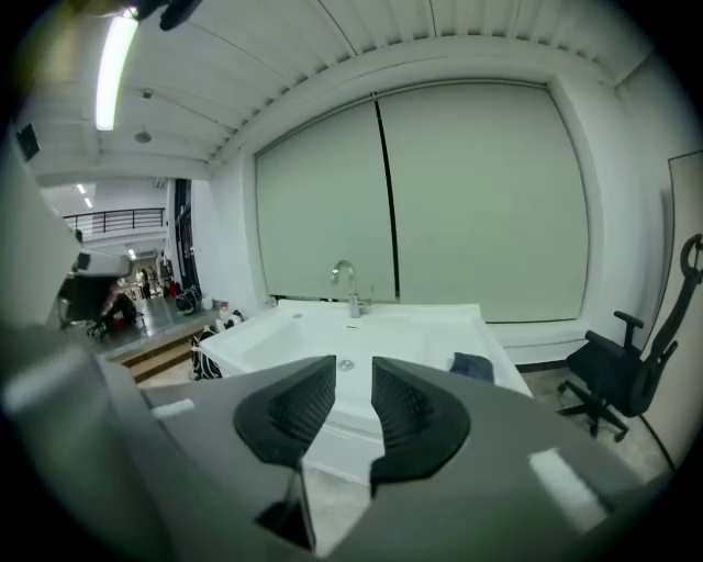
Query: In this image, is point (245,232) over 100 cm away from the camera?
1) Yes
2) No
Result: 1) Yes
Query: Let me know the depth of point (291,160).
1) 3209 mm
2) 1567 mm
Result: 2) 1567 mm
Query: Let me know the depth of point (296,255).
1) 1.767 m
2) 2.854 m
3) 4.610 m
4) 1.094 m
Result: 1) 1.767 m
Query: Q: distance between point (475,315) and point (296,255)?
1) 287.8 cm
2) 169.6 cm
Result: 2) 169.6 cm
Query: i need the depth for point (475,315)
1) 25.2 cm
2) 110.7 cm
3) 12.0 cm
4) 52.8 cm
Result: 4) 52.8 cm
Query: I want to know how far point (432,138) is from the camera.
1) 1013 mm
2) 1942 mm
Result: 1) 1013 mm
